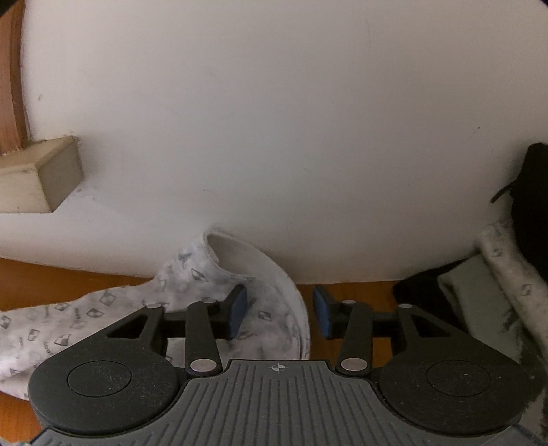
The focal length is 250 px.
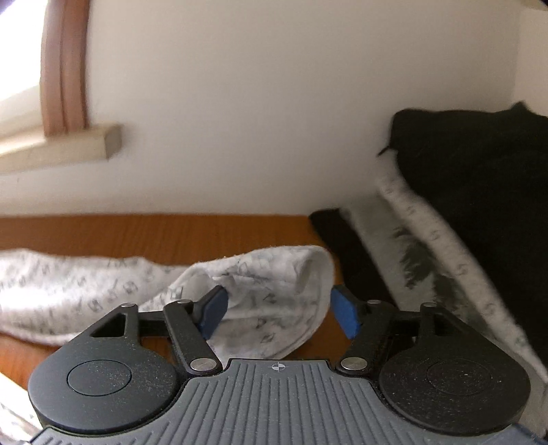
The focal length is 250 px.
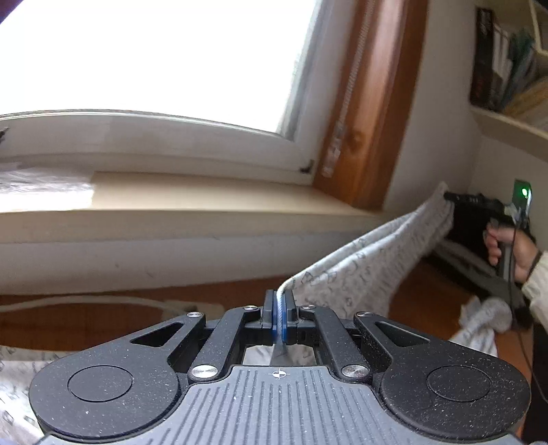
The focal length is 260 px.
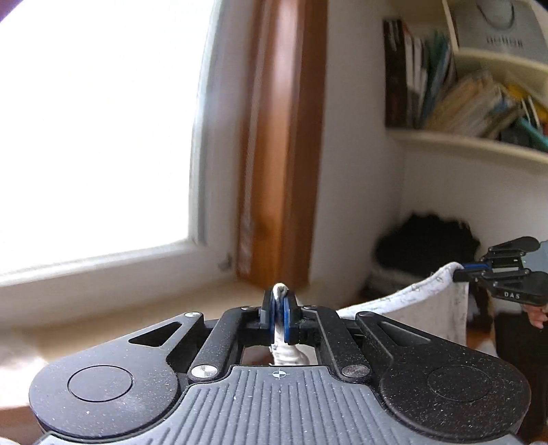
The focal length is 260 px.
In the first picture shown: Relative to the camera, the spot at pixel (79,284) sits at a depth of 0.144 m.
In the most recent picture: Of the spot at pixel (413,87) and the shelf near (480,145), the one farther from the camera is the spot at pixel (413,87).
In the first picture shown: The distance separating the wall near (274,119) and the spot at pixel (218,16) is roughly 0.054 m.
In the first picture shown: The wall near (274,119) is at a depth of 0.107 m.
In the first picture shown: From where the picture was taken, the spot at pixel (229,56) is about 0.086 m away.
